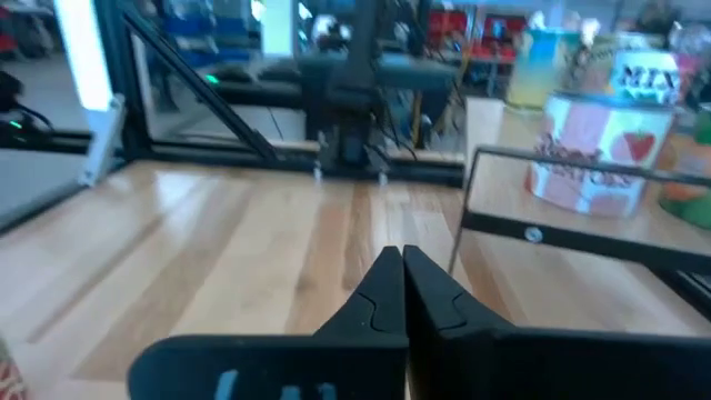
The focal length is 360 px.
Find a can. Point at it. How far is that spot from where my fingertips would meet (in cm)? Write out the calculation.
Where the fingertips would meet: at (393, 262), depth ≈ 10.9 cm
Can: at (549, 48), depth ≈ 41.8 cm
Ahead = object depth − fingertip depth = 41.8 − 10.9 = 30.9 cm
Right of the fingertips ≈ 21.5 cm
Down from the fingertips ≈ -19.9 cm
Straight-line distance = √(ahead² + right² + down²) = √(30.9² + 21.5² + (-19.9)²) = 42.6 cm
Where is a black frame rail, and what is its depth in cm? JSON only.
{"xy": [674, 265], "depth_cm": 17.0}
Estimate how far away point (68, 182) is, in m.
0.501
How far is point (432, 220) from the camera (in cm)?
49.4
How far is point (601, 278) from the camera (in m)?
0.396
